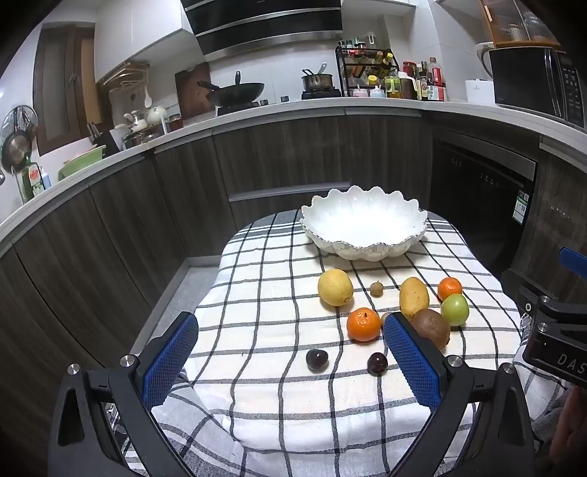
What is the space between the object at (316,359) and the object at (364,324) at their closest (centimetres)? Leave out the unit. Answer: 4
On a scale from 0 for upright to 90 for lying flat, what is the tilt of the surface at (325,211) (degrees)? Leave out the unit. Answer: 42
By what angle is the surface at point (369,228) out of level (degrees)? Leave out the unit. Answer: 2
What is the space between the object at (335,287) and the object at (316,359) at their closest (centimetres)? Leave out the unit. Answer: 8
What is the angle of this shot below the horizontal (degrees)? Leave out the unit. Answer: 30
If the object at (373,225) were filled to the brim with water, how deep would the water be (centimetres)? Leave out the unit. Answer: 6
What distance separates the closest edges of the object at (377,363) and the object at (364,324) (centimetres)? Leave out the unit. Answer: 3
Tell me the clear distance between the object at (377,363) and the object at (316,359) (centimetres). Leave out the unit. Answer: 5
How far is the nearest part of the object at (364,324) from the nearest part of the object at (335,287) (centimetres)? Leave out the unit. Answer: 3
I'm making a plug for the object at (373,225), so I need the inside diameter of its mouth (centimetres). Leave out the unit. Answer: 27
